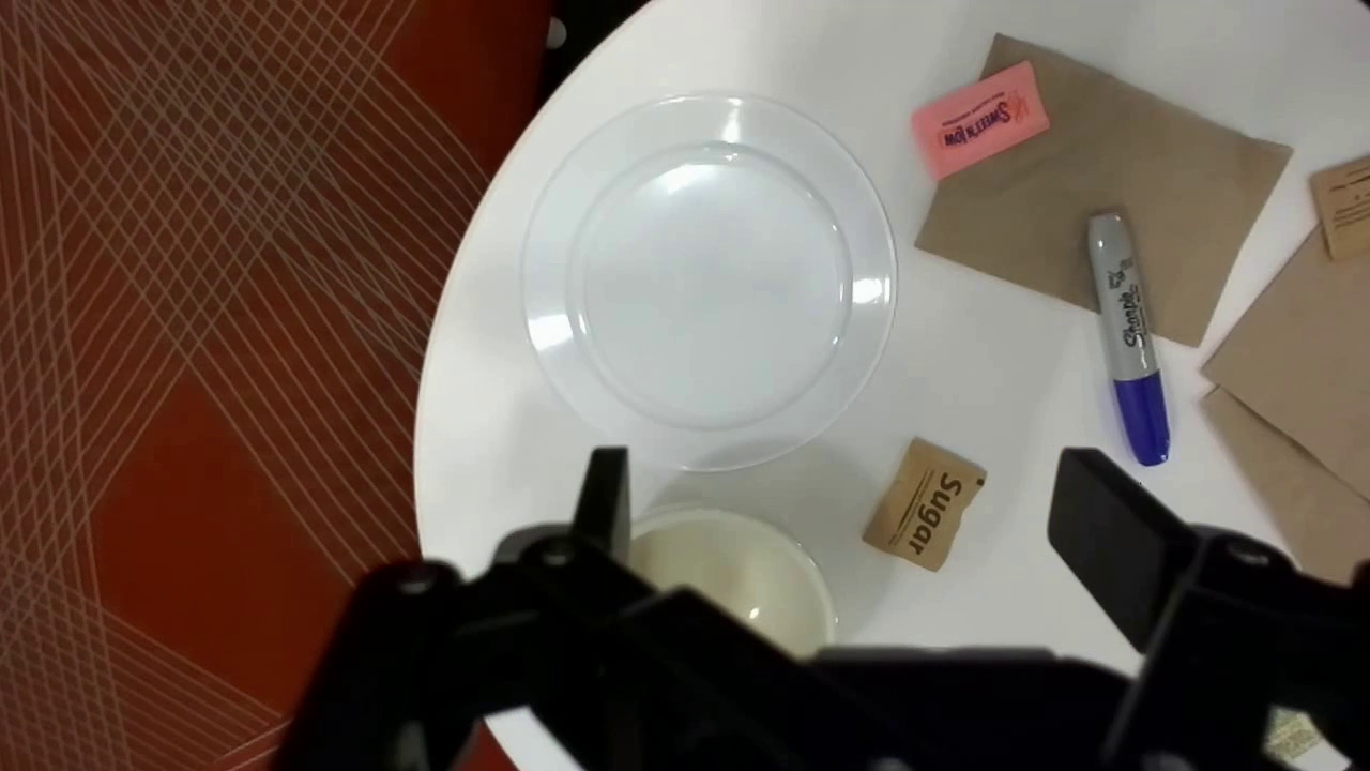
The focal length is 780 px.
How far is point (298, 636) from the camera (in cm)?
73.0
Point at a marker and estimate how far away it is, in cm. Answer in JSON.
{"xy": [1135, 371], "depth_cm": 40.3}
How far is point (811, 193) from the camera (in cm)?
38.9
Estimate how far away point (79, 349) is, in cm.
66.7
